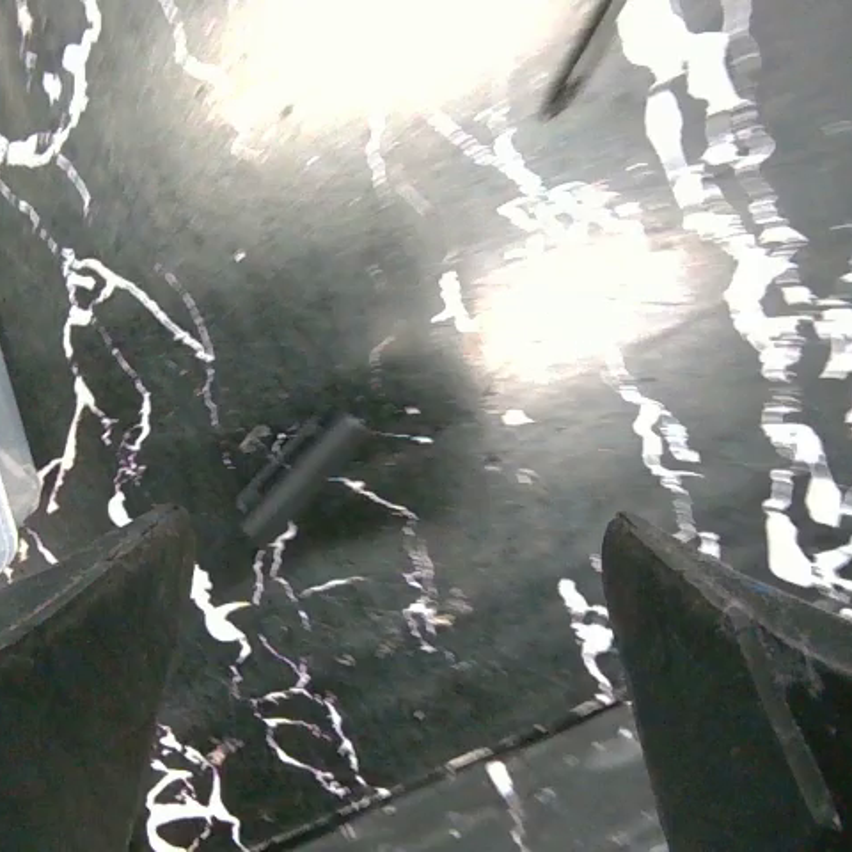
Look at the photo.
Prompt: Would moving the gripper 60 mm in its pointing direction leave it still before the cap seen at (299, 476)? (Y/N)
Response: N.

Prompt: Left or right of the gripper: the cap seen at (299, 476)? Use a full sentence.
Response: To center on the cap seen at (299, 476), the arm must translate left.

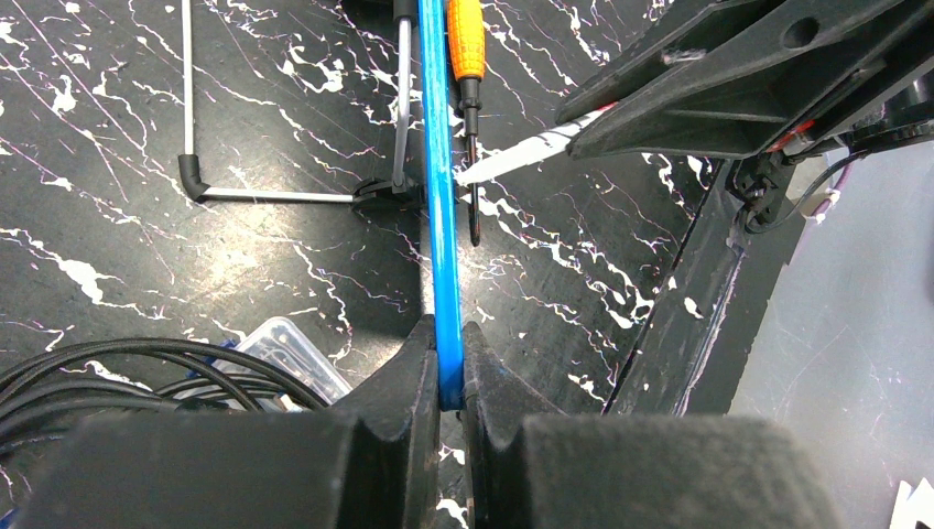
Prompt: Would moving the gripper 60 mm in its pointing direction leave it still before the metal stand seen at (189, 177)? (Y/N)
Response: Y.

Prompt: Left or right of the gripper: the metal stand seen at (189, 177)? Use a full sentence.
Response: To center on the metal stand seen at (189, 177), the arm must translate left.

